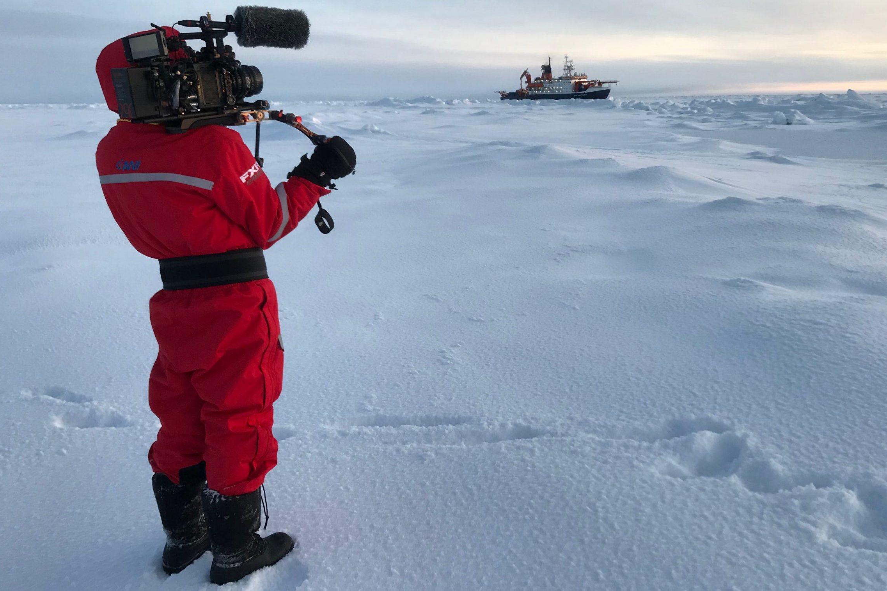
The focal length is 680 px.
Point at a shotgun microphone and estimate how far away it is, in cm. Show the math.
Location: (271, 27)
Edge pixels: (235, 24), (308, 30)
Apparent size = √((308 − 235)² + (30 − 24)²) = 73 px
True size ≈ 24.5 cm
Distance = focal length × true size / apparent size = 680 × 24.5 / 73 = 228.2 cm
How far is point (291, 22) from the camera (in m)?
2.330
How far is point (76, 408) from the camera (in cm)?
297.1
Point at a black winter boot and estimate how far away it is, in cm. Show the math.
Location: (181, 517)
Edge pixels: (181, 470), (182, 570)
Apparent size = √((182 − 181)² + (570 − 470)²) = 100 px
True size ≈ 31.1 cm
Distance = focal length × true size / apparent size = 680 × 31.1 / 100 = 211.5 cm
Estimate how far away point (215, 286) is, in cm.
196.8
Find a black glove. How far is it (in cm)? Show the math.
Location: (327, 162)
Edge pixels: (289, 176), (353, 152)
Apparent size = √((353 − 289)² + (176 − 152)²) = 68 px
True size ≈ 20.9 cm
Distance = focal length × true size / apparent size = 680 × 20.9 / 68 = 209.0 cm
